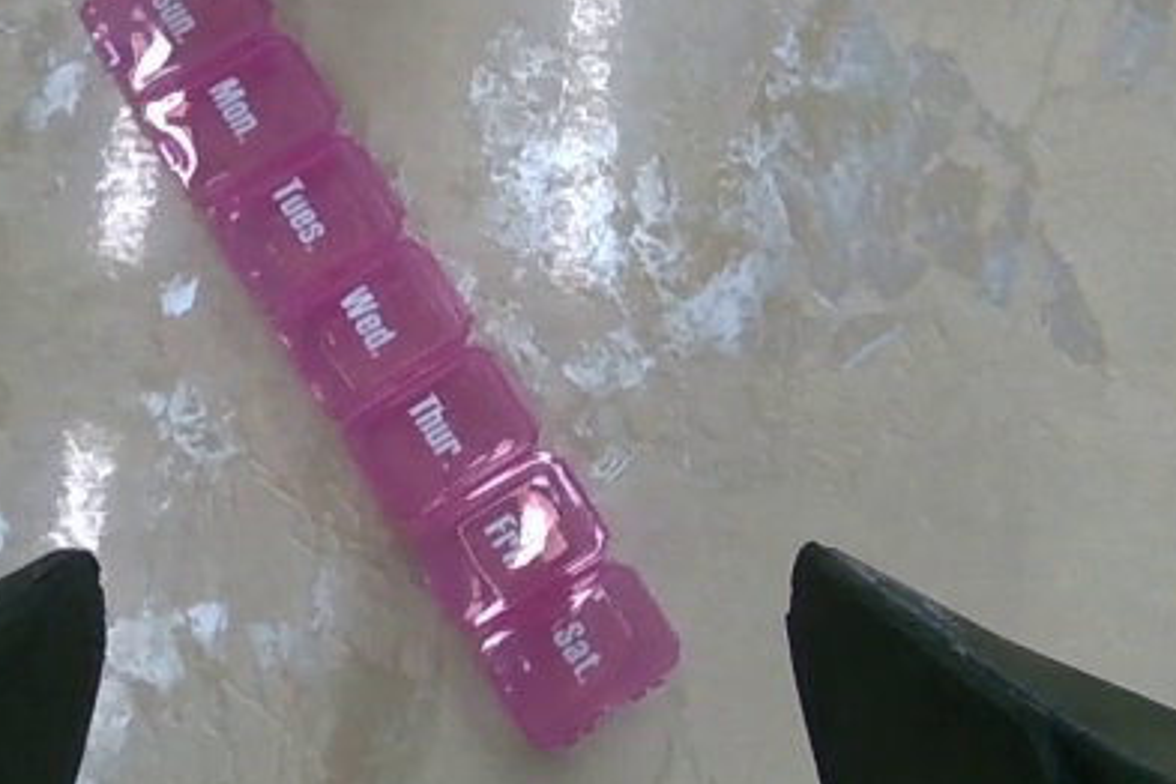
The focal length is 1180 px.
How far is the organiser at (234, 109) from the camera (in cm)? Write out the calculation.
Actual size ≈ 3.8 cm
Opposite edges: (308, 383), (452, 291)
Size in the image = √((452 − 308)² + (383 − 291)²) = 171 px
Distance = focal length × actual size / size in the image = 1180 × 3.8 / 171 = 26.2 cm
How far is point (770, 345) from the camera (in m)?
0.29
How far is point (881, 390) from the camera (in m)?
0.29
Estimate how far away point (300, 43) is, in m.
0.29
